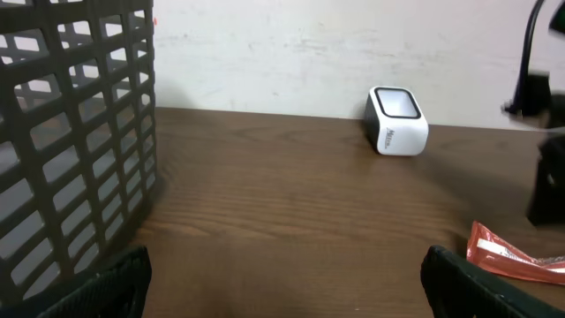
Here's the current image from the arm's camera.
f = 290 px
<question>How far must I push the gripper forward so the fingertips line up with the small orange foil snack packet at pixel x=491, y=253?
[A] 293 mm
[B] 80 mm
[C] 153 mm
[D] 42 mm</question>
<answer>C</answer>
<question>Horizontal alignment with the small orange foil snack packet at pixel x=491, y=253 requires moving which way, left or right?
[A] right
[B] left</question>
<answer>A</answer>
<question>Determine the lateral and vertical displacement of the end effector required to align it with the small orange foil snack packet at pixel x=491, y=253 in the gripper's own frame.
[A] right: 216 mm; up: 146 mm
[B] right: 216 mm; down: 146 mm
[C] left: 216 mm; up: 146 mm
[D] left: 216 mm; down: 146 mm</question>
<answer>B</answer>
